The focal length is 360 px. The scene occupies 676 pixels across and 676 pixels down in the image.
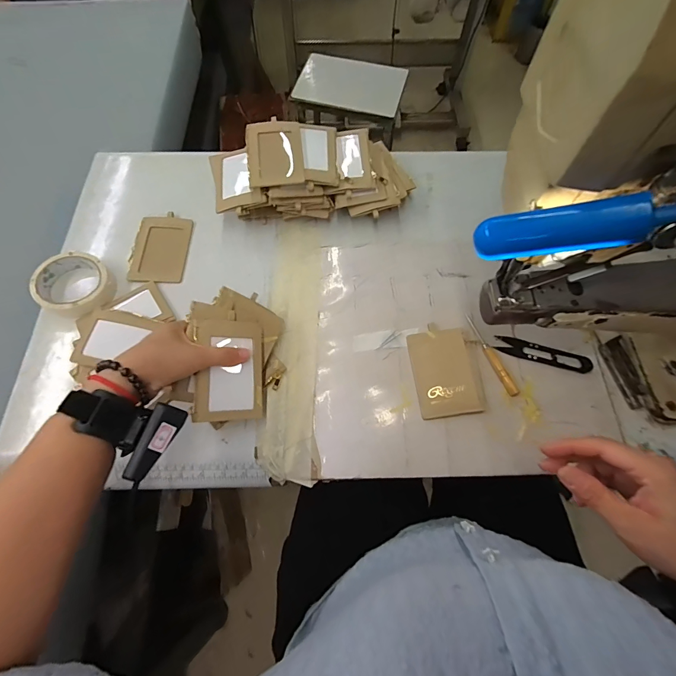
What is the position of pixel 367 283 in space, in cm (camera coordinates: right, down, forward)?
(4.2, -7.7, 50.6)

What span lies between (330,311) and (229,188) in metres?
0.228

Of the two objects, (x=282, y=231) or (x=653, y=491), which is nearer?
(x=653, y=491)

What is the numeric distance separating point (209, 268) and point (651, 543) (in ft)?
1.785

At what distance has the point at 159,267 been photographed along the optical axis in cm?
50.8

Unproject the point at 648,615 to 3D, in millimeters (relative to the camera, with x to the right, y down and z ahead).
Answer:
(210, 187, 242)

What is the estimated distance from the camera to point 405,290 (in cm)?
50.0

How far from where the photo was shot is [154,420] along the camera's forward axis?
1.087ft

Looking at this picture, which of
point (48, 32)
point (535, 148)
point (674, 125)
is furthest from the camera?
point (48, 32)

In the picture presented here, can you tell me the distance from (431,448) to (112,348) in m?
0.407

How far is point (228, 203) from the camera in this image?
494mm

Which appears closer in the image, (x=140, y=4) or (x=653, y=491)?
(x=653, y=491)

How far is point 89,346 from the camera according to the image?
43.5cm

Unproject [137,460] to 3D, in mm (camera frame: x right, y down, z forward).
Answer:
(-178, 109, 319)

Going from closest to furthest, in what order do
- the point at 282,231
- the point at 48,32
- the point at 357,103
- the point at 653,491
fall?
1. the point at 653,491
2. the point at 282,231
3. the point at 48,32
4. the point at 357,103

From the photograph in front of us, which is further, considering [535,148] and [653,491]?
[653,491]

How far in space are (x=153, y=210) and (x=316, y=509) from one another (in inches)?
20.29

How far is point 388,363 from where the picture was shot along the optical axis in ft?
1.512

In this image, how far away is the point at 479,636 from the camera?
0.233 meters

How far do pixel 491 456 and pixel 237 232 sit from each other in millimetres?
459

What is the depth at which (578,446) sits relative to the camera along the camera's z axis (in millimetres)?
307

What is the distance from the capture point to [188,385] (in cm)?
38.3

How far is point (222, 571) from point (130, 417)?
720mm
